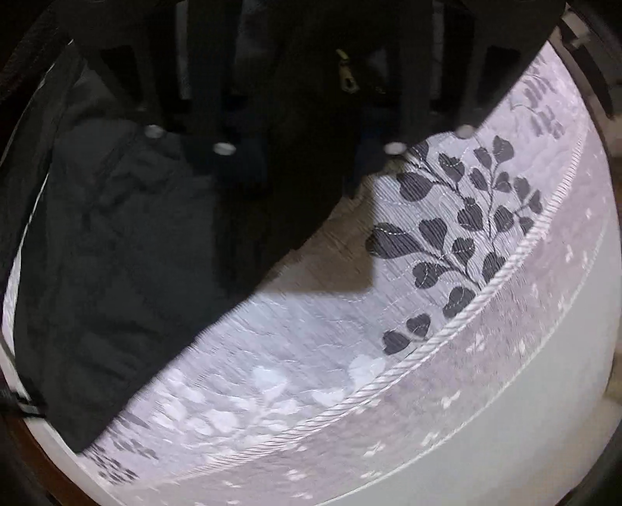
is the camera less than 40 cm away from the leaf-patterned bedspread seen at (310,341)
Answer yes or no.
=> Yes.
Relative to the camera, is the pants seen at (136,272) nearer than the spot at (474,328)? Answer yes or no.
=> Yes.
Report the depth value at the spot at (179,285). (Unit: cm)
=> 14.9
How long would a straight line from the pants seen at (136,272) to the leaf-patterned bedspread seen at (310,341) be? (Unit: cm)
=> 14.1
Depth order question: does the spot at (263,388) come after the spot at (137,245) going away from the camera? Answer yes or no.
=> Yes.
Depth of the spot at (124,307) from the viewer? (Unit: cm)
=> 15.0
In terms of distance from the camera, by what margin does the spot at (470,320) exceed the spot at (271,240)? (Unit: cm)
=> 2.3
